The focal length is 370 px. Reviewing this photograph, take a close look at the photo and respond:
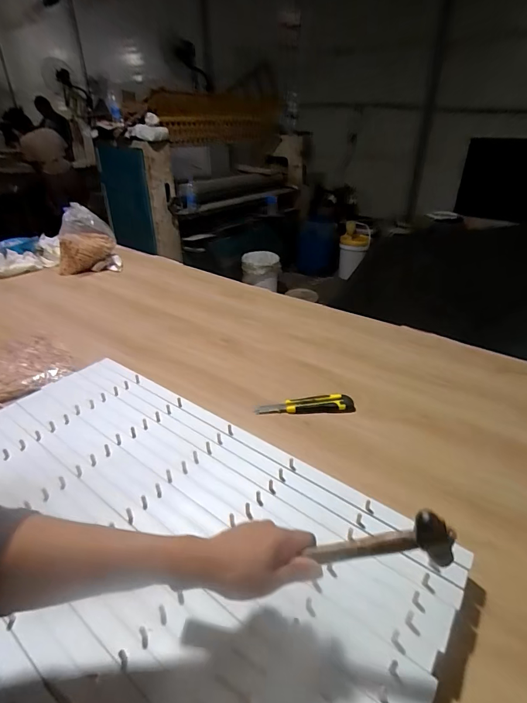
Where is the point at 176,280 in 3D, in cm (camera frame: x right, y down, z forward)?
(-33.1, -27.1, 142.4)

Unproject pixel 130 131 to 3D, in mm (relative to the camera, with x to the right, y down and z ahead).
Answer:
(-757, -1255, 2136)

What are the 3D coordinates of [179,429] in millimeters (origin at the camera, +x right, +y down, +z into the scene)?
(-152, 140, 676)

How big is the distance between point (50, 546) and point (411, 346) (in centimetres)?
91.5

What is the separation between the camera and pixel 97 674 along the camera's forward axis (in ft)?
1.21

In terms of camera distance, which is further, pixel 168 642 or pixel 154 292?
pixel 154 292

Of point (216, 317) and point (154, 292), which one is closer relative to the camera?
point (216, 317)

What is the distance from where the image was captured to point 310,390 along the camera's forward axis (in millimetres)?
823

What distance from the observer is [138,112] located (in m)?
2.31

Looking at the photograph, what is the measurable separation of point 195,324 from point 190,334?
6.3cm

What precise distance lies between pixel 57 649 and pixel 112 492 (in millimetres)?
200

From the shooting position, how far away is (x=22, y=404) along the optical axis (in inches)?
28.93

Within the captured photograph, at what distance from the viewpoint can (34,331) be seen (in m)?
1.01

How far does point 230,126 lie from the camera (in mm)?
2544

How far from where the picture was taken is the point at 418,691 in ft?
1.17

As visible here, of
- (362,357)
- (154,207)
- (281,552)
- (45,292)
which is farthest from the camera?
(154,207)

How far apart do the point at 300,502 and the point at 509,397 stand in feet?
1.76

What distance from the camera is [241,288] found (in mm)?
1365

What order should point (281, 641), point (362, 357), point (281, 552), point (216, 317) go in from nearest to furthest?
1. point (281, 552)
2. point (281, 641)
3. point (362, 357)
4. point (216, 317)

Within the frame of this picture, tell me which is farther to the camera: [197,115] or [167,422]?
[197,115]

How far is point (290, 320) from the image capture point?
45.13 inches

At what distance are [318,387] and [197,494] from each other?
14.81 inches

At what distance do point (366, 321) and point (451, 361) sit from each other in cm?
29.0
